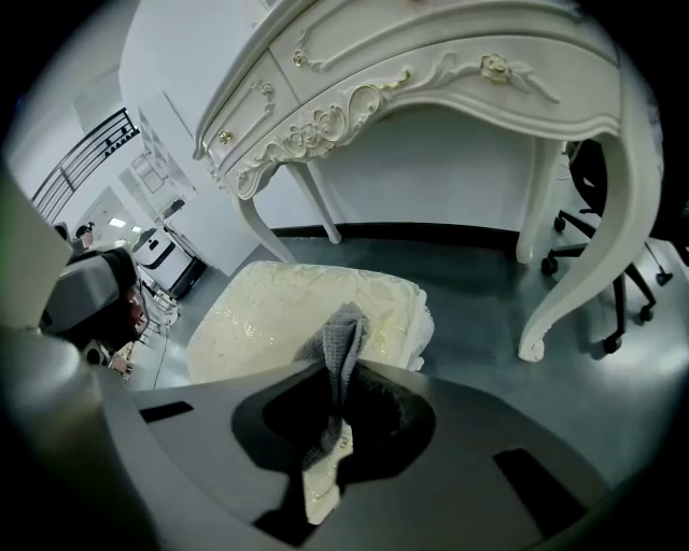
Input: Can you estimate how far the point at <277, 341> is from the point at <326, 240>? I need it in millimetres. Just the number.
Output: 970
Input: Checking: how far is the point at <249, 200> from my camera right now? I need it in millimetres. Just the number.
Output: 505
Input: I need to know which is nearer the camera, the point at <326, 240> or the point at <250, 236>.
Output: point at <326, 240>
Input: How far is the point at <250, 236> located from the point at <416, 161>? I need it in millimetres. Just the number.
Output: 1575
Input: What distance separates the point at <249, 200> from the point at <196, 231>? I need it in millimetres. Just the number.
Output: 1130
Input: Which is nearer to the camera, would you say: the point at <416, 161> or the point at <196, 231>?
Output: point at <416, 161>
